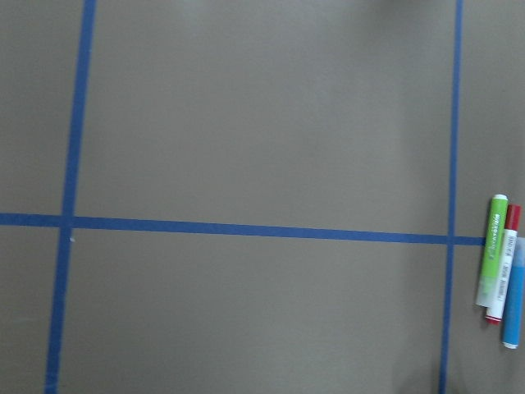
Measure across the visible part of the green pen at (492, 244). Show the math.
Actual size: about 13.2 cm
Edge pixels: (484, 305), (500, 194)
Size in the image = sqrt((500 - 484)^2 + (305 - 194)^2) = 112 px
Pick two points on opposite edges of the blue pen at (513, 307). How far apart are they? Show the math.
Actual size: about 13.2 cm
Edge pixels: (510, 348), (519, 238)
Size in the image = sqrt((519 - 510)^2 + (348 - 238)^2) = 110 px
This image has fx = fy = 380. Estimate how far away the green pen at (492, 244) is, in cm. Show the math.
Depth = focal length * actual size / size in the image = 380 * 13.2 / 112 = 44.8 cm
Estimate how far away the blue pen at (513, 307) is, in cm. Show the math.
Depth = focal length * actual size / size in the image = 380 * 13.2 / 110 = 45.6 cm
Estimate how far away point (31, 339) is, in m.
0.31
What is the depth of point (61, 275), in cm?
32.0
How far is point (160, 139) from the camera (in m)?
0.35
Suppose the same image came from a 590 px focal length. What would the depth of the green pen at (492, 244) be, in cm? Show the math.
Depth = focal length * actual size / size in the image = 590 * 13.2 / 112 = 69.5 cm
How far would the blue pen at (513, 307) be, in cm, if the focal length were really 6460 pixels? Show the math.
Depth = focal length * actual size / size in the image = 6460 * 13.2 / 110 = 775.2 cm
